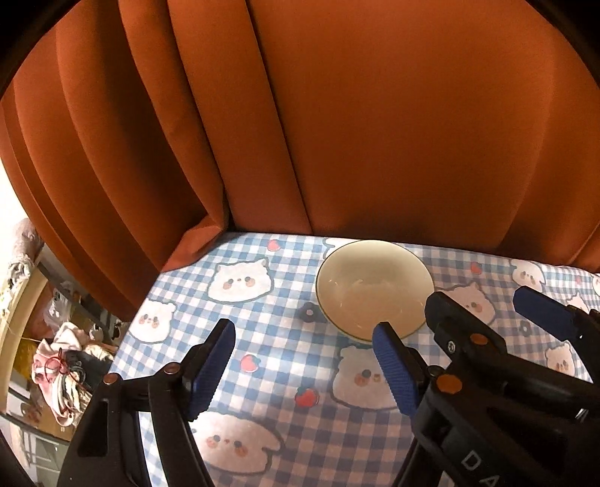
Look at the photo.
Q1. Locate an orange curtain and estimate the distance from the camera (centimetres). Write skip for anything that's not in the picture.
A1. <337, 131>, 23 cm

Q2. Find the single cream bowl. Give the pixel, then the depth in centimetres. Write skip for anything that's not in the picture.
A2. <375, 284>, 27 cm

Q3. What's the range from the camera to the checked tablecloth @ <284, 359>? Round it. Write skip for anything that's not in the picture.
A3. ~25 cm

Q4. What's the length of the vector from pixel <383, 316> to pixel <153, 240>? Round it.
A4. ~43 cm

